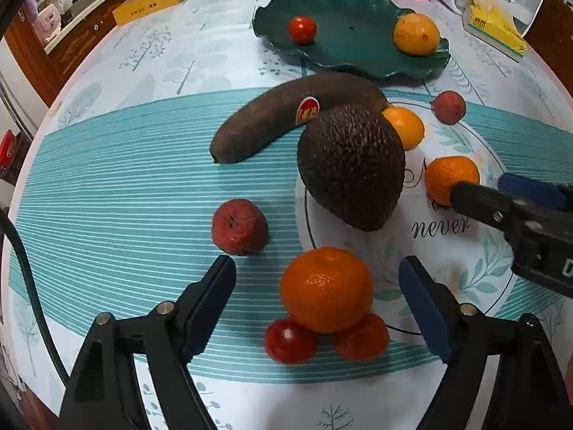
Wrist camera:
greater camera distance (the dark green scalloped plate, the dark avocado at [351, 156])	The dark green scalloped plate
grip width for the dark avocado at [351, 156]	60 millimeters
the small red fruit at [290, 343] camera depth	103 millimeters
